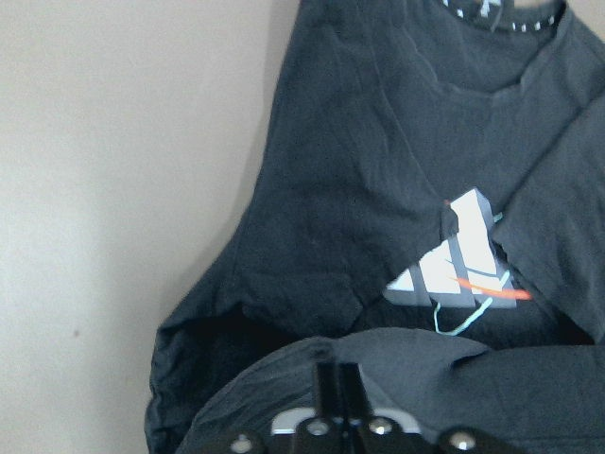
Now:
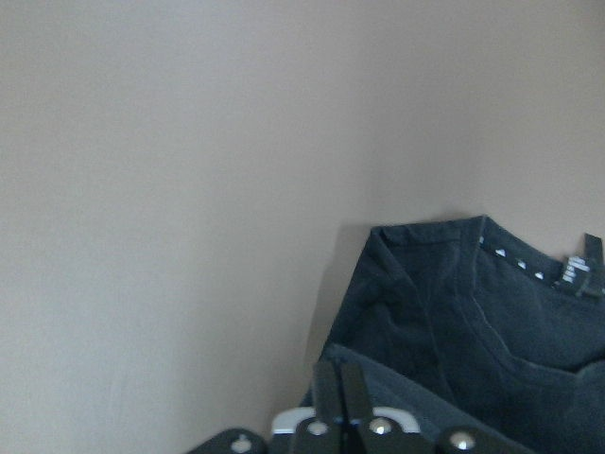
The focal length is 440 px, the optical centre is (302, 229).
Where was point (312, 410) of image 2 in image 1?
on the gripper
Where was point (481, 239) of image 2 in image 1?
out of view
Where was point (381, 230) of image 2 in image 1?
out of view
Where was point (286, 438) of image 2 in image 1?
on the gripper
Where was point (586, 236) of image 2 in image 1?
out of view
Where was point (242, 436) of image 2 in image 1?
on the gripper
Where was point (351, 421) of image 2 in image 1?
on the gripper
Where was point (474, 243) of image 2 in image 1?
out of view
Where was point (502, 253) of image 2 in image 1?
out of view
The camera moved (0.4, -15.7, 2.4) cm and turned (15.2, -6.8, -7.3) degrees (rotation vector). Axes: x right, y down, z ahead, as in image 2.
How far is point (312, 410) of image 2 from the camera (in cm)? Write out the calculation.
In image 1: it moves with the camera, so can't triangulate
Estimated depth ≈ 12.6 cm
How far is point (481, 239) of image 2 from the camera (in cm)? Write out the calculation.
In image 1: out of view, so can't triangulate
Estimated depth ≈ 35.5 cm
